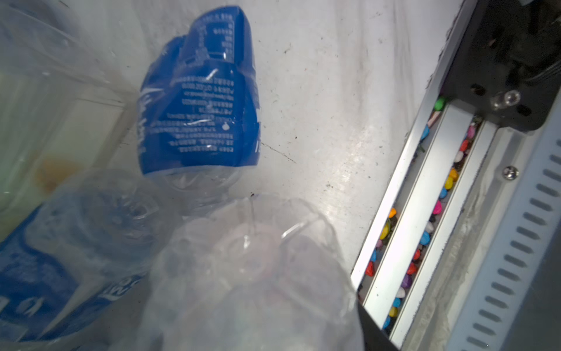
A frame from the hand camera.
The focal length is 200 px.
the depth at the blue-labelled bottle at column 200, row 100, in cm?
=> I'd estimate 9.1 centimeters.
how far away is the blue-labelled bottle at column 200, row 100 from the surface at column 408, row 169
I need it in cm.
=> Around 15.0 centimeters.
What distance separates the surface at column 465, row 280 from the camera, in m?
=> I'd estimate 0.151 meters.
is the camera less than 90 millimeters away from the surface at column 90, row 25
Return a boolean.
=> false
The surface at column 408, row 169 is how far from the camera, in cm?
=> It's about 14.9 centimeters away.
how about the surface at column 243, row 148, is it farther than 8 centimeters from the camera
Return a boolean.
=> true
